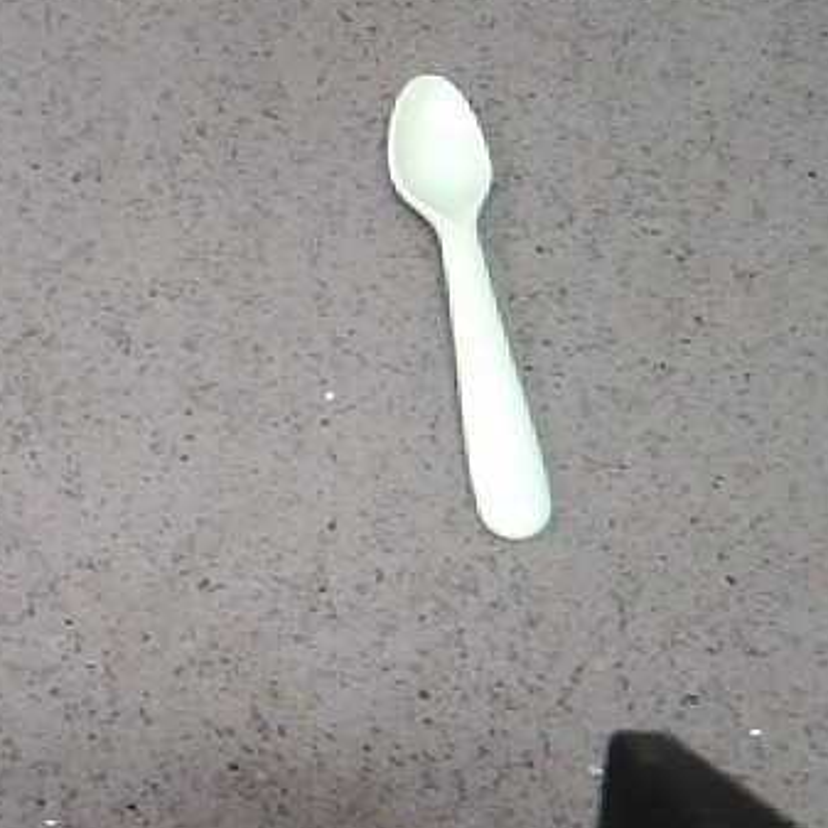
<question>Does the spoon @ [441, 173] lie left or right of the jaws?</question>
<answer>Right</answer>
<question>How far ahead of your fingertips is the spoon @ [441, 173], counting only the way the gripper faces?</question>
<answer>29.6cm</answer>
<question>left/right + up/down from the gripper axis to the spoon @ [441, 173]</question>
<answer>5.8cm right, then 3.2cm up</answer>
